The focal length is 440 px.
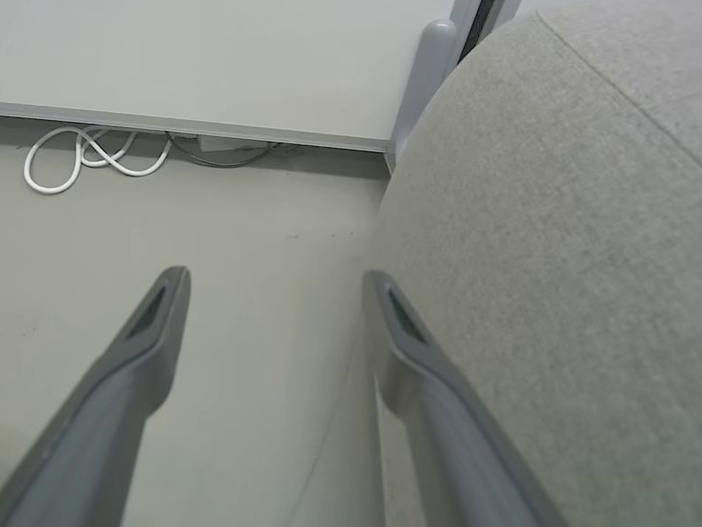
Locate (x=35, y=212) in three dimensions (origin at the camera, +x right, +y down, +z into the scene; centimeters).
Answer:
(-40.1, -6.5, 49.7)

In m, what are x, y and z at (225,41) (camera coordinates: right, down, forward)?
(-0.150, -0.264, 0.499)

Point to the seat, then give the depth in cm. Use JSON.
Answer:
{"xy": [604, 254], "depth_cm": 14.6}

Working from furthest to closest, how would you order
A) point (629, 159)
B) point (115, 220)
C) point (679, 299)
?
point (115, 220) → point (629, 159) → point (679, 299)

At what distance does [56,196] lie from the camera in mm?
523

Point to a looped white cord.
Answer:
(85, 156)

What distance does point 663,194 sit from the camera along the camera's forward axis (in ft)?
0.47

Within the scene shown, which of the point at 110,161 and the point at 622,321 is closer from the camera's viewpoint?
the point at 622,321

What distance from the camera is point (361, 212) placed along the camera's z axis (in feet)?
2.08

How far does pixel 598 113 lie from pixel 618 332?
9.0 cm

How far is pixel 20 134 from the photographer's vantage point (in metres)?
0.59

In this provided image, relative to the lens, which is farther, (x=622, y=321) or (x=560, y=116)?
(x=560, y=116)

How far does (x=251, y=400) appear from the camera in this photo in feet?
1.33

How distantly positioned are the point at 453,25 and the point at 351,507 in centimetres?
51.3

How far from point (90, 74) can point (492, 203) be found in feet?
1.75

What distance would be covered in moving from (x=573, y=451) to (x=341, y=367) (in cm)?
33.4

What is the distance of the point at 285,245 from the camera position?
556mm

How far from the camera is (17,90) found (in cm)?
50.3

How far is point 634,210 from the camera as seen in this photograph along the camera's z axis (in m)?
0.15
